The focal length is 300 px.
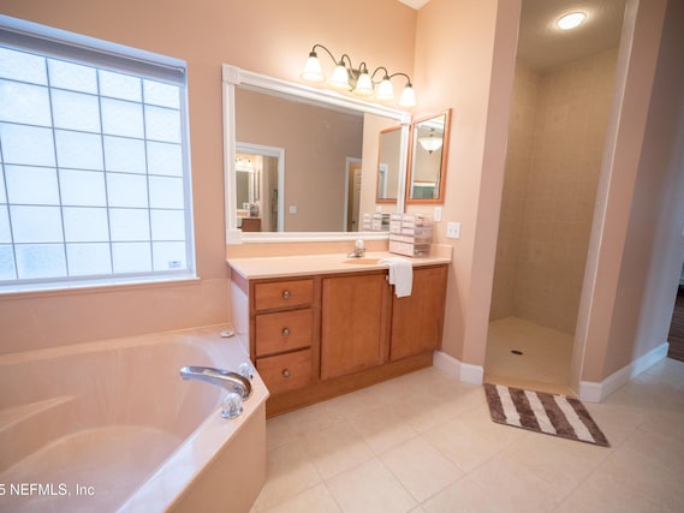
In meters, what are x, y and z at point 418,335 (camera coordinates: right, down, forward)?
(0.55, 0.56, 2.14)

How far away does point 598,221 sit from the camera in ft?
6.25

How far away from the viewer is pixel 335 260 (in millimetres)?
2075

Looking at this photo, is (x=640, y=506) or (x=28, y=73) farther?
(x=28, y=73)

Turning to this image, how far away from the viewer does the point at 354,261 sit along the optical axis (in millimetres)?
2067

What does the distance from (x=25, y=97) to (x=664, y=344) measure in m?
4.70

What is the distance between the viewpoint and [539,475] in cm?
139

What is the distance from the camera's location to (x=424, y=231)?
2.25 meters

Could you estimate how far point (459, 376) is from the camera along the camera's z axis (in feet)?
7.12

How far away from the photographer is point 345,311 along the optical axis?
1.79 m

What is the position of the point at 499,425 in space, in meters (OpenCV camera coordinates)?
(0.90, 0.97, 1.71)

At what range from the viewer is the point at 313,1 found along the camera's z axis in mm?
1967

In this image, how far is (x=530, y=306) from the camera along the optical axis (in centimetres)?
333

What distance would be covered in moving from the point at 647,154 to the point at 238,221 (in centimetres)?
255

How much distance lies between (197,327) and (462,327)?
69.6 inches

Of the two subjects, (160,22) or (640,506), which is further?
(160,22)

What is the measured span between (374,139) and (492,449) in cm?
218

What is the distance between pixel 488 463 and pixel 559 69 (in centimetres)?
359

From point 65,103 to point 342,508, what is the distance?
2334 millimetres

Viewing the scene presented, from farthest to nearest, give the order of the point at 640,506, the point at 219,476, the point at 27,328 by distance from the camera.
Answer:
the point at 27,328 > the point at 640,506 > the point at 219,476

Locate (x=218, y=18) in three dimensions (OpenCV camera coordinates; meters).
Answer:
(-0.69, -1.34, 1.71)

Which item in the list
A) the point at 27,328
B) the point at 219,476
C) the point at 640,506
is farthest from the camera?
the point at 27,328
